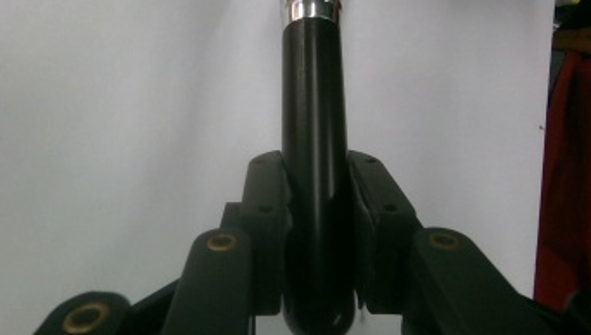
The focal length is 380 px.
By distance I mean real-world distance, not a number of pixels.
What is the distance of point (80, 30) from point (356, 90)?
0.418 feet

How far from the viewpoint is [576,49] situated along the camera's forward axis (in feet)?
1.085

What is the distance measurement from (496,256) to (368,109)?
0.083 meters

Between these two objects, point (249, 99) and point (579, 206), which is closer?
point (249, 99)

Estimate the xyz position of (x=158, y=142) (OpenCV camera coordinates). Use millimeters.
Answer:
(-56, -10, 149)

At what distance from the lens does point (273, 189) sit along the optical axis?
80 millimetres

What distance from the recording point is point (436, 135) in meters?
0.178

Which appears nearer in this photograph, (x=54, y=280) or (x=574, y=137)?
(x=54, y=280)

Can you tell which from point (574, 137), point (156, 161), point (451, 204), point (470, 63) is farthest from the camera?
point (574, 137)

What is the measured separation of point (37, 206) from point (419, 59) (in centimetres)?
18.2

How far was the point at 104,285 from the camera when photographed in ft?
0.416

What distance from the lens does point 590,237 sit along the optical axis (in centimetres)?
22.4

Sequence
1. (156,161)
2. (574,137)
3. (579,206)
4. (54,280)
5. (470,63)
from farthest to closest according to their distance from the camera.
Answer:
(574,137) → (579,206) → (470,63) → (156,161) → (54,280)

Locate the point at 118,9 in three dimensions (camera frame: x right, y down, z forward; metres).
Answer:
(-0.082, -0.073, 0.166)

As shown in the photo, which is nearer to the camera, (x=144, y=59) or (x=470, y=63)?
(x=144, y=59)

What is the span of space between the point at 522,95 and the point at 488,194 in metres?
0.063

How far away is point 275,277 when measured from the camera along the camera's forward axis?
72 mm

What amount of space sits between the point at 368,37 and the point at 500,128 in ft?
0.258

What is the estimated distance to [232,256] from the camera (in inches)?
2.56

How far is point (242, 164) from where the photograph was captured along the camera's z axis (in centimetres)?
15.3

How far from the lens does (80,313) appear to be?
56mm

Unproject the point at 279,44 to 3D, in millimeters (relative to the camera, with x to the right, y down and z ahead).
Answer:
(-8, -59, 178)

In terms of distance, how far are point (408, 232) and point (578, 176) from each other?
23.8cm
